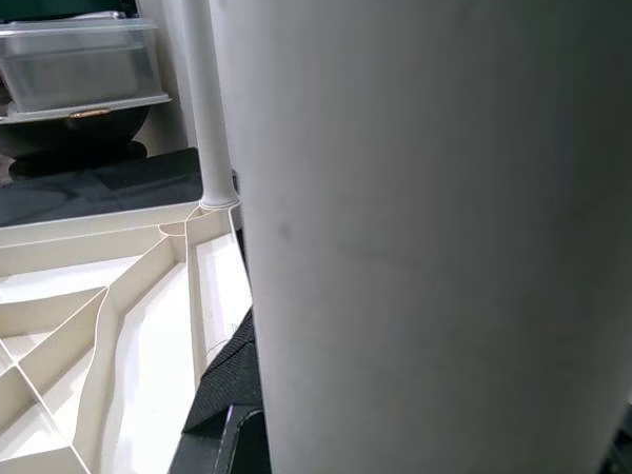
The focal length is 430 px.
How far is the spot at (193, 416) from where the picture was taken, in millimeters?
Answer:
66 mm.
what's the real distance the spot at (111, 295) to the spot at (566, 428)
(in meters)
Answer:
0.363 m.
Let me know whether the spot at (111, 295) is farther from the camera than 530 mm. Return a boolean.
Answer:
False
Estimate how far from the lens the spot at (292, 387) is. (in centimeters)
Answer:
5.8 cm.
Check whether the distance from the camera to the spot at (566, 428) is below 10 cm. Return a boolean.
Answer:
True
